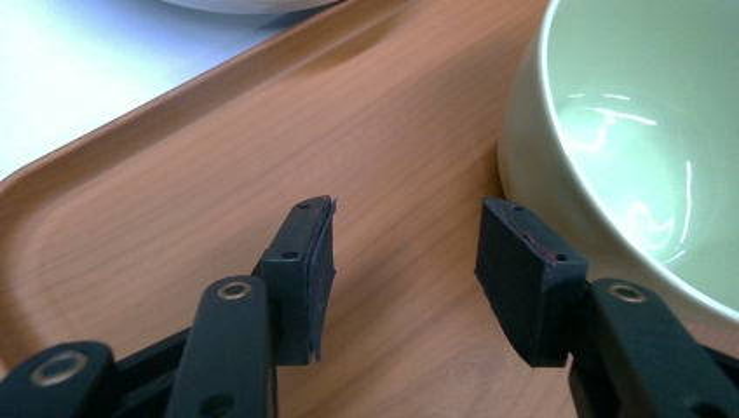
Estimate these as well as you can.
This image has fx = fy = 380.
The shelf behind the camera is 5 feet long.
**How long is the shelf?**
The shelf is 5 feet long.

**Along the viewing direction, how far away is the spot at (x=98, y=239)? Answer in millimetres.**
125

**If I'm looking through this camera, how far away is the spot at (x=49, y=239)? Answer in millimetres.**
123

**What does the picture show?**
A black two-fingered gripper is over a brown wood-grain tray, next to a glossy pale green bowl, with part of a white object at the top edge.

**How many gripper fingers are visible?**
There are two gripper fingers visible.

**Find the depth of the bowl at (x=628, y=164). Answer in millimetres.**
159

**what is distance between the bowl at (x=628, y=164) and the spot at (x=47, y=229)
Answer in millimetres.**
220

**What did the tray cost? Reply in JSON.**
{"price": null, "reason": "The photo can't show what the tray cost."}

